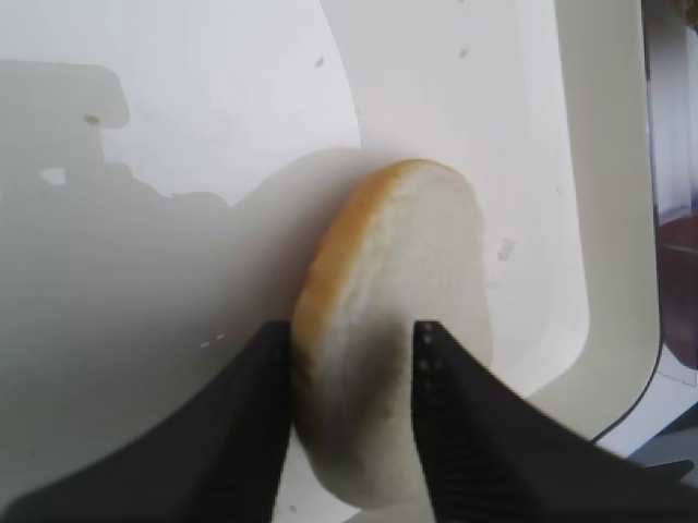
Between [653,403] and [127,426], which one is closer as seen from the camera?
[127,426]

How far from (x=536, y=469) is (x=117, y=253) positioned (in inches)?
4.06

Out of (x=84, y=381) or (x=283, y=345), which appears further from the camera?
(x=84, y=381)

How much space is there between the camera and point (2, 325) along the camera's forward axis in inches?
4.71

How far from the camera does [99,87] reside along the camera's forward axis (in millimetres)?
118

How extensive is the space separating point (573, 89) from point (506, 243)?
0.185ft

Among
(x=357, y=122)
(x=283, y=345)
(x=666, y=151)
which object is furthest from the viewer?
(x=666, y=151)

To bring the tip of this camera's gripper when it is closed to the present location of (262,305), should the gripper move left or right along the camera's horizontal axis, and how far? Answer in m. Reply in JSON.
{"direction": "left", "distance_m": 0.025}

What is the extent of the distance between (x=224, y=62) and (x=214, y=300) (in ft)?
0.197

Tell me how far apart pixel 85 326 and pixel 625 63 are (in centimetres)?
17.1

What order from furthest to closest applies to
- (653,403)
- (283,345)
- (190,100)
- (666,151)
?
(653,403) → (666,151) → (190,100) → (283,345)

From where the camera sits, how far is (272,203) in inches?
5.62

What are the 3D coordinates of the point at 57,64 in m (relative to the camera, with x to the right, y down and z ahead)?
(-0.062, -0.036, 0.114)

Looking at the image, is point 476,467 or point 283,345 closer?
point 476,467

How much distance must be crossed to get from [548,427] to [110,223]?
0.102 metres

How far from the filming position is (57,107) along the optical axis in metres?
0.115

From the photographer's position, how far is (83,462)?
13.5 cm

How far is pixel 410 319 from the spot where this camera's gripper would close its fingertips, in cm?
2.1

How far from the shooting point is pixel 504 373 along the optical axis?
200mm

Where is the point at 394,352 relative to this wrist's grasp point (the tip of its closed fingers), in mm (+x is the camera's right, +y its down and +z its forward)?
(10, 0, 9)

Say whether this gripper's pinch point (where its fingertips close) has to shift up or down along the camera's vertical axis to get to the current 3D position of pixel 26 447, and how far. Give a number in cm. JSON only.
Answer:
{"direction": "down", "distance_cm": 2.2}

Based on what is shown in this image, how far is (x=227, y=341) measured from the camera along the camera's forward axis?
5.72 inches

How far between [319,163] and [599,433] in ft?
0.473

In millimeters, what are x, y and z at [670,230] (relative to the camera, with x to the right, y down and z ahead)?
(119, -2, 200)

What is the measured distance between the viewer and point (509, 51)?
169mm

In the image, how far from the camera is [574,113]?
0.185m

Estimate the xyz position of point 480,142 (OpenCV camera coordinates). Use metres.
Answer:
(0.042, -0.030, 0.171)
